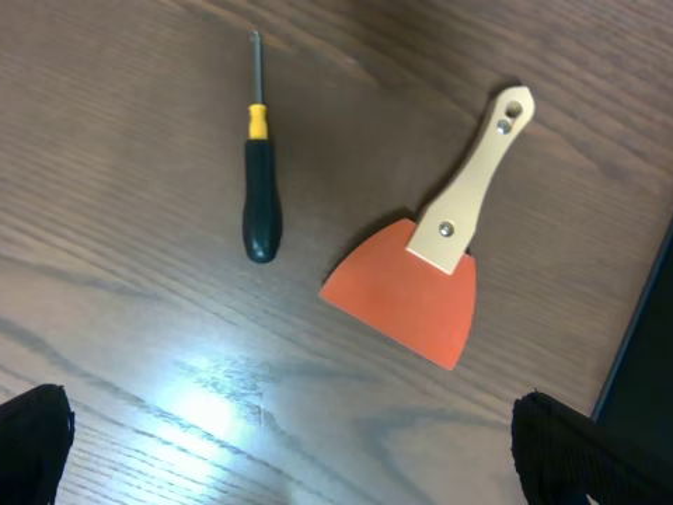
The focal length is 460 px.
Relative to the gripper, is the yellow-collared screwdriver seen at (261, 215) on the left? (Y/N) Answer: Y
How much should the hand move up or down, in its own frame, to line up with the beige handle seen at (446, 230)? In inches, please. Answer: down 1.6
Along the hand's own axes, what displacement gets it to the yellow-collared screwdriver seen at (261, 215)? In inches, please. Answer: left 0.8, down 1.2, forward 7.5
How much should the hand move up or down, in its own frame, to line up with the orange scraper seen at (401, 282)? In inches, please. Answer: down 2.8
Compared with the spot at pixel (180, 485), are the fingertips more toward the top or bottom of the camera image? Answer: top
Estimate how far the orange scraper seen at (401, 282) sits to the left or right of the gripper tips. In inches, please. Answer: right 2.6
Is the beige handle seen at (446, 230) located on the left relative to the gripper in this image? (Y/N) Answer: N
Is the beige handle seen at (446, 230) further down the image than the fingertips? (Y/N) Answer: N
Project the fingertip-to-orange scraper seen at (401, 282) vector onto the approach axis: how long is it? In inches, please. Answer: 7.0
